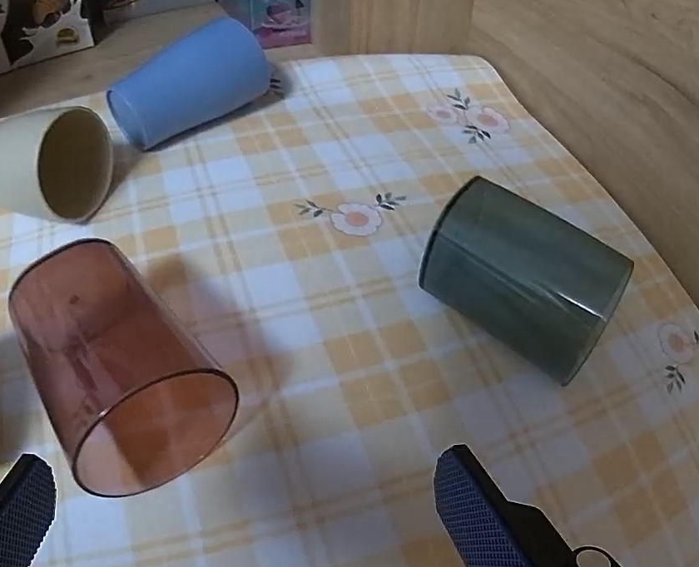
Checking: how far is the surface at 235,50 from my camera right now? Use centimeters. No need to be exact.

33

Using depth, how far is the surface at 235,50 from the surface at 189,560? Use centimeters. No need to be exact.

31

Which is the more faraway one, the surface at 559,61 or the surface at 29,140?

surface at 559,61

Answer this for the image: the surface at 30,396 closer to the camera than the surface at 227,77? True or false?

True

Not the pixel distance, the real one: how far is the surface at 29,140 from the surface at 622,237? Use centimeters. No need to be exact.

38

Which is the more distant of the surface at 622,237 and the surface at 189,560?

surface at 622,237

